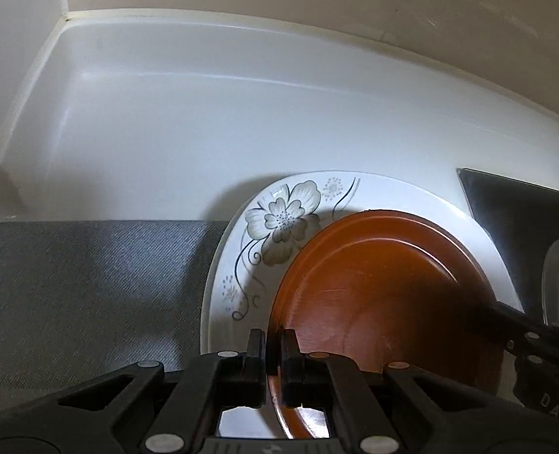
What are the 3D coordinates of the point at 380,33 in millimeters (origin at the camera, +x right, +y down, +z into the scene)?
(94, -183, 304)

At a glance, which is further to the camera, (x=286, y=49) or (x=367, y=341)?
(x=286, y=49)

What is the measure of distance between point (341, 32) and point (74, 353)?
328 mm

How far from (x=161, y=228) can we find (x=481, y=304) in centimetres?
19.8

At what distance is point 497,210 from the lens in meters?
0.318

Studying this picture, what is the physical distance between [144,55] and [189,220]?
0.168m

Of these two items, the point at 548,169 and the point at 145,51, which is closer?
the point at 145,51

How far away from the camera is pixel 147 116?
26.9 cm

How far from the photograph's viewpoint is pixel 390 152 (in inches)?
12.31

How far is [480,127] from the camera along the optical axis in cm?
38.2

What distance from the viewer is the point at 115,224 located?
0.213 metres

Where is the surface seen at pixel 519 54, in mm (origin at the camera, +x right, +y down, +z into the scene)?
(264, -196, 311)

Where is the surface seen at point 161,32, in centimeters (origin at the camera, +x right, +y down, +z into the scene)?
(-9.9, -16.5, 26.8)

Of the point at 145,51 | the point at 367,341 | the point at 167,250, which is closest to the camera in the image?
the point at 367,341

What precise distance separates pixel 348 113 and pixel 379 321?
21.1cm

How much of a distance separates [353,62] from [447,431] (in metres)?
0.324

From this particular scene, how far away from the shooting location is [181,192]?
0.790ft

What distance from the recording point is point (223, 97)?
11.70 inches

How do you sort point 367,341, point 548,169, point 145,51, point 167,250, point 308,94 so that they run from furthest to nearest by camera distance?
point 548,169 > point 308,94 > point 145,51 > point 167,250 > point 367,341

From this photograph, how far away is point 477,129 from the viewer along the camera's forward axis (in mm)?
377

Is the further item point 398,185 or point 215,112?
point 215,112

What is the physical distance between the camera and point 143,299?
0.196m

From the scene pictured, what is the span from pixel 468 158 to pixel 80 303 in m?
0.369
